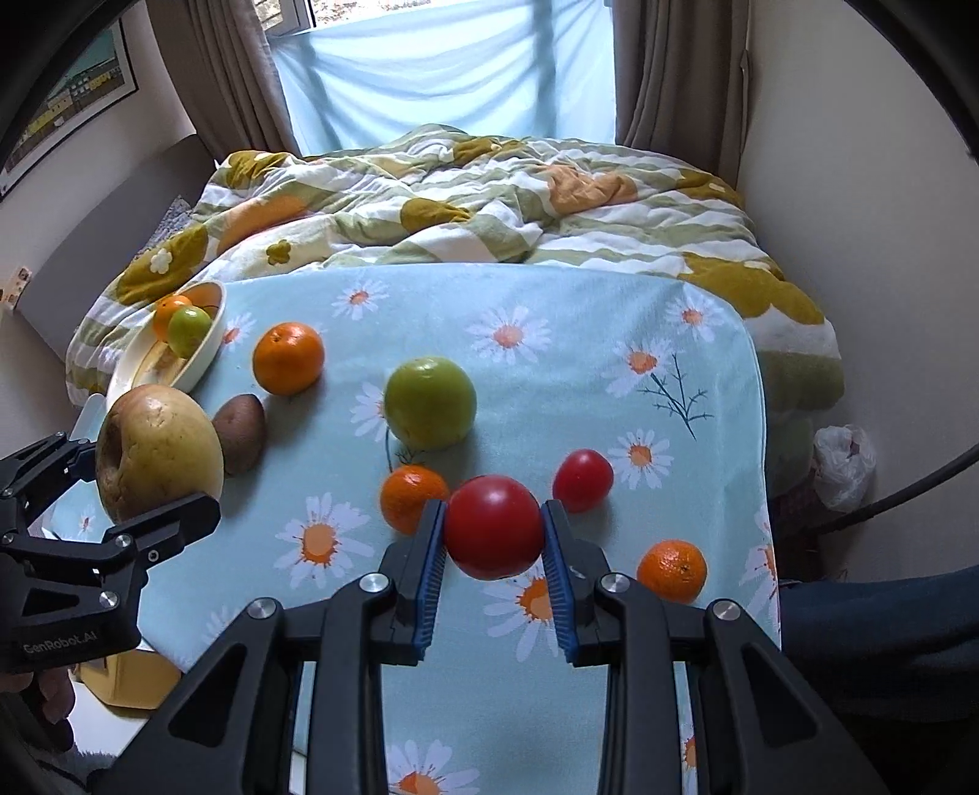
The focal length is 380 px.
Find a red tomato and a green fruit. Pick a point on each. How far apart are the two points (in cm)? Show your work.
Red tomato: at (494, 528), depth ≈ 10.1 cm
Green fruit: at (429, 395), depth ≈ 19.6 cm
Gap in the image plane ≈ 5.3 cm
Depth gap = 19.6 − 10.1 = 9.5 cm
Total distance = √(gap in the image plane² + depth gap²) = √(5.3² + 9.5²) = 10.9 cm
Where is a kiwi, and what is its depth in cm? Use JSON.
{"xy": [239, 421], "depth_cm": 21.9}
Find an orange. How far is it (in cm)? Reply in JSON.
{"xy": [290, 354], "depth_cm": 23.5}
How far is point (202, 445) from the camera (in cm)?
12.0
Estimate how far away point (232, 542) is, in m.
0.205
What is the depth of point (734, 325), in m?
0.243
